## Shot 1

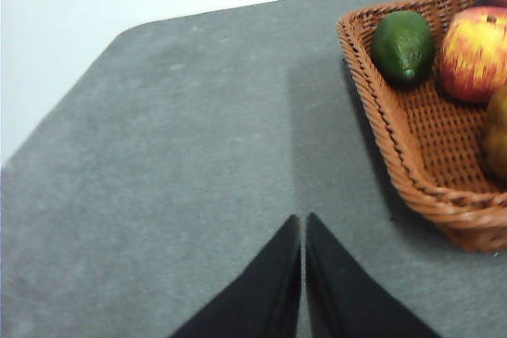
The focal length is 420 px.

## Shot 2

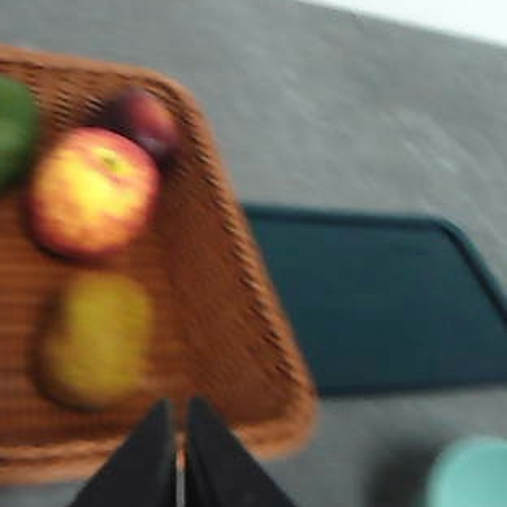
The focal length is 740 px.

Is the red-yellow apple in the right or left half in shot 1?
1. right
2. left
1.

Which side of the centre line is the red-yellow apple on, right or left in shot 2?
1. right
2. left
2.

